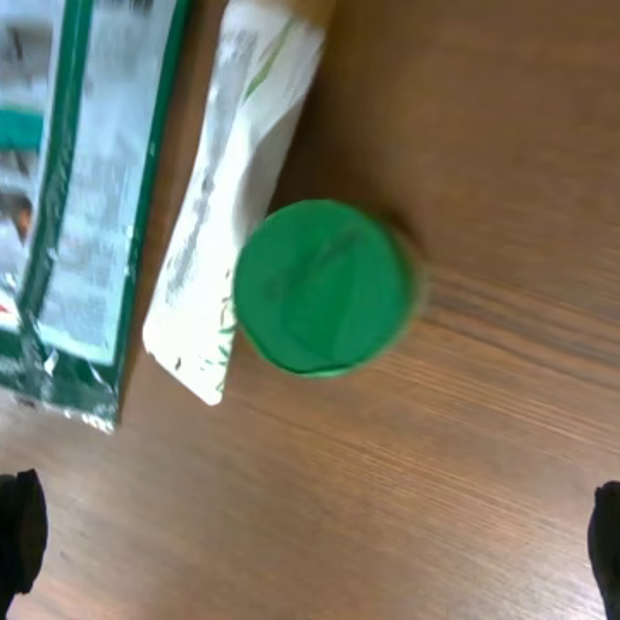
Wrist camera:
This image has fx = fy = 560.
### How far into the scene is the green round lid near [326, 276], counting from the camera?
Depth: 205 mm.

